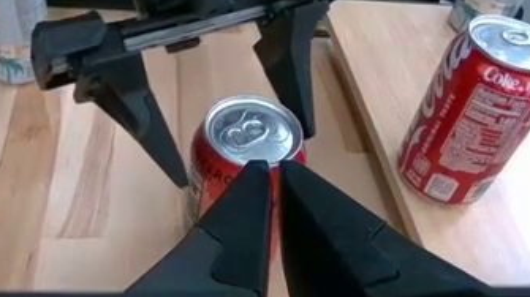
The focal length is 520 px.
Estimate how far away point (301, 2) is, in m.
0.30
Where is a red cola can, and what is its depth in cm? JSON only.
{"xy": [495, 81], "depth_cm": 28.5}
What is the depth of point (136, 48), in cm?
27.1
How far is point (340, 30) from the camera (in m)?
0.51
